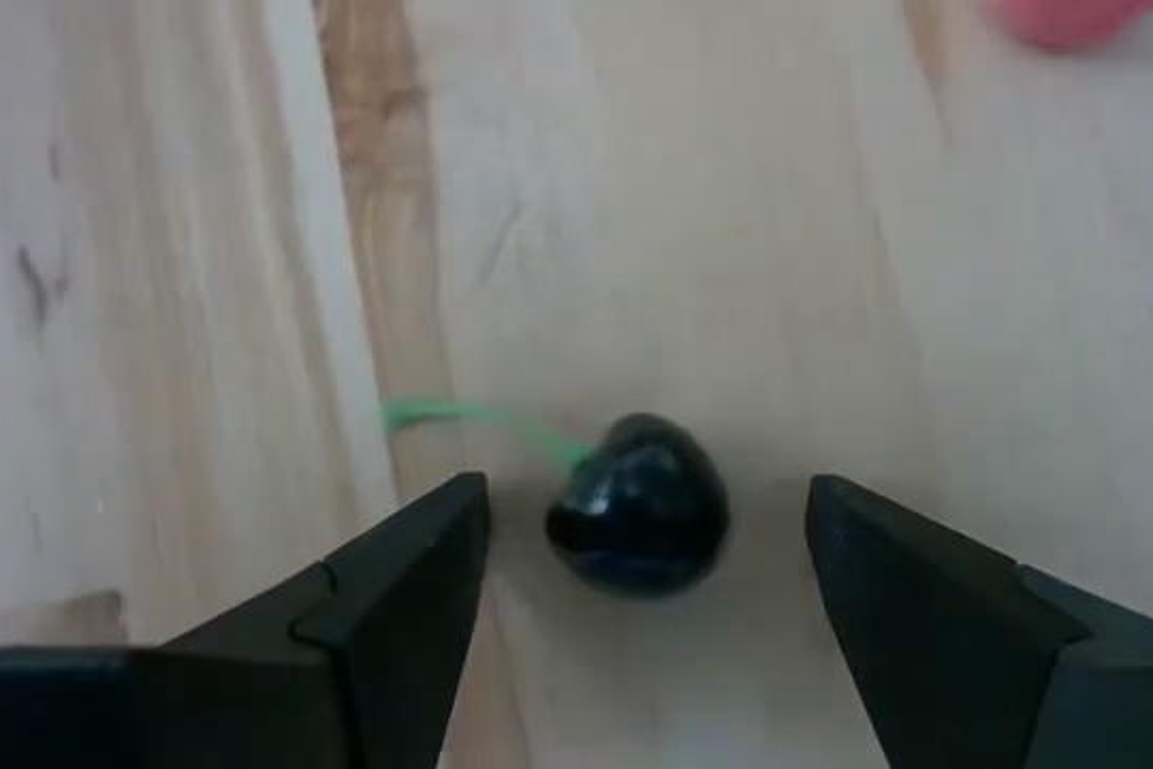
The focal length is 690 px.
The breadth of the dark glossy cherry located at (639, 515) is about 24 millimetres.
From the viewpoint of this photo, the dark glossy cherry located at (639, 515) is 98 millimetres away.
